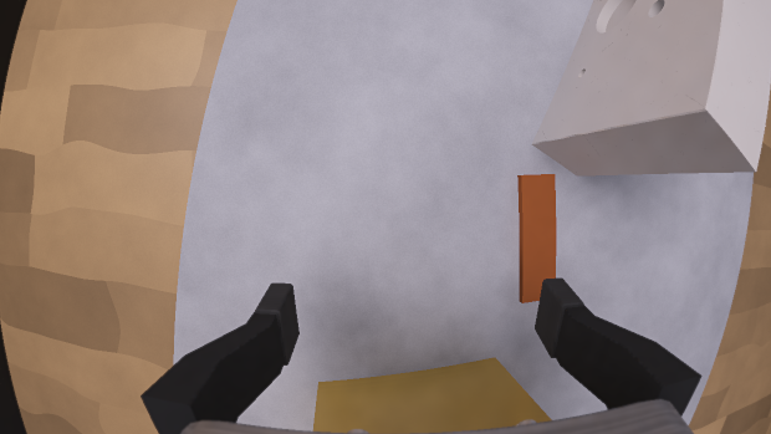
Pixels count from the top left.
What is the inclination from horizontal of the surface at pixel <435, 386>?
about 90°

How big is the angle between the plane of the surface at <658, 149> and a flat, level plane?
about 90°

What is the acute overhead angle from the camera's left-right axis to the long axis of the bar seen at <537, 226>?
about 87°

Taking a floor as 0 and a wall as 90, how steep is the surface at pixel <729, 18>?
about 2°

